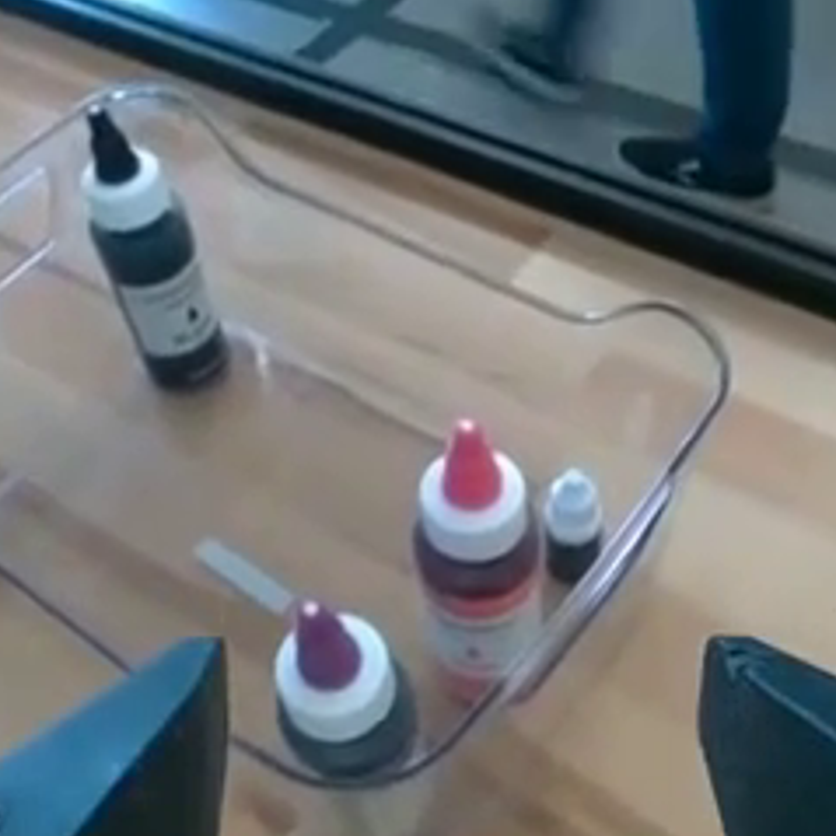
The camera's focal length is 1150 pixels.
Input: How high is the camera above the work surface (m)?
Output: 0.338 m
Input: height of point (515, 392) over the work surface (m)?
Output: 0.000 m
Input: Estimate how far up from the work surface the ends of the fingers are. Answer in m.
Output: 0.238 m
